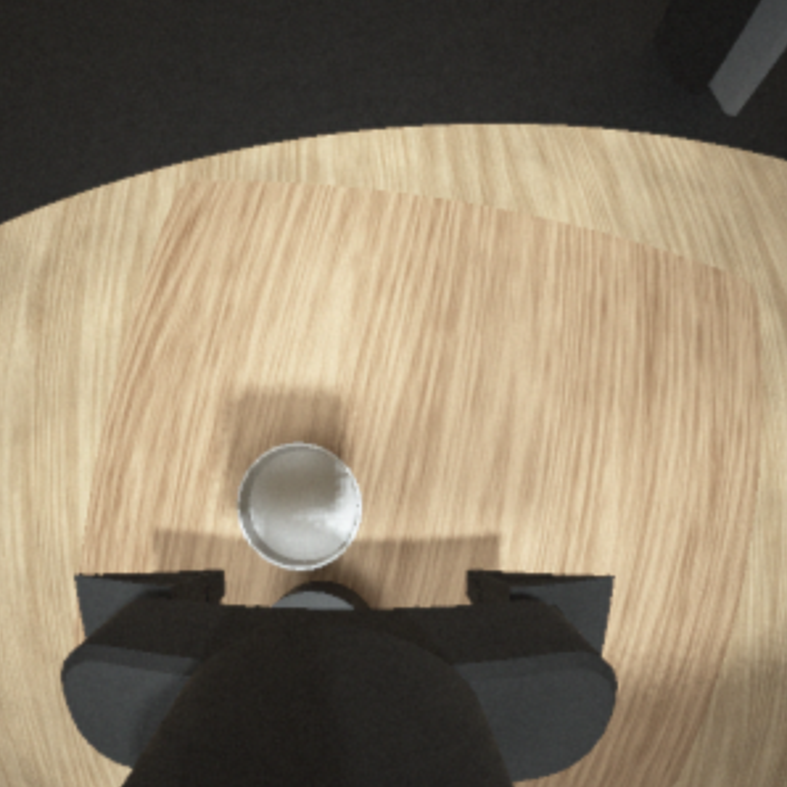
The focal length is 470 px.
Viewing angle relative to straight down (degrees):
11
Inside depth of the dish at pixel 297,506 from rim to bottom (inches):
0.4
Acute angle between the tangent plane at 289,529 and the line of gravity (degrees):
90
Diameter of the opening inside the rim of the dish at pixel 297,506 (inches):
2.0
